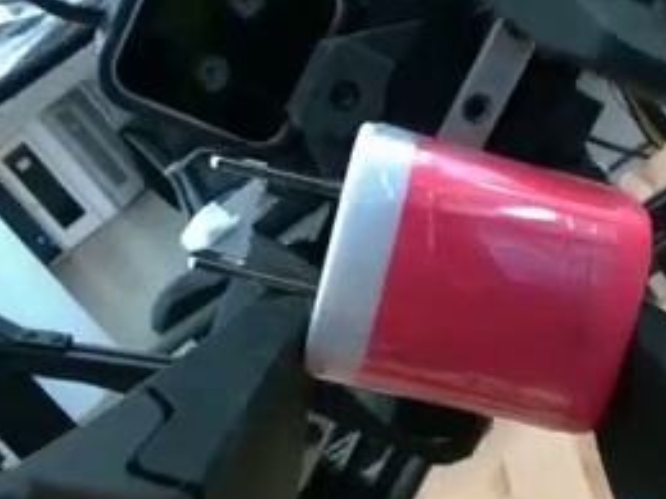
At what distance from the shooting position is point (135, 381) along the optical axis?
59.5 cm

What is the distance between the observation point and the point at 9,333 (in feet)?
1.953

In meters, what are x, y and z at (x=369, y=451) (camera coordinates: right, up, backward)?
(0.009, -0.048, -0.205)

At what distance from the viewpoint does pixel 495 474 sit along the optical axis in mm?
507

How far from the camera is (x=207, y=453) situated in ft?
0.214

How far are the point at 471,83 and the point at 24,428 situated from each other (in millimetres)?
527

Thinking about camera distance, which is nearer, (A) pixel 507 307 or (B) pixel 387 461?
(A) pixel 507 307

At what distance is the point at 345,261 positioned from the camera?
3.50 inches

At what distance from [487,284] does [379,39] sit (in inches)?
4.17

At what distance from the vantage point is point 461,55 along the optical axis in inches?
6.98

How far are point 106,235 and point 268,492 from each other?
4.924 metres

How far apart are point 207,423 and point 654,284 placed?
510mm

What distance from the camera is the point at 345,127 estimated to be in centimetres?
18.6

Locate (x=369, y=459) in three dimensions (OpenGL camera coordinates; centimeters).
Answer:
(0.9, -5.0, -20.5)

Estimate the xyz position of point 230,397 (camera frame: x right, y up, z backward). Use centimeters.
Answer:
(-0.9, -1.3, -7.5)

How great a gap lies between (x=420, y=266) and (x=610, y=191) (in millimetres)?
27

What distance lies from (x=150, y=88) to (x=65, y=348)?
17.69 inches

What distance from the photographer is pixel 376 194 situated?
0.089m

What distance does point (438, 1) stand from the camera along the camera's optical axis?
17.8 centimetres
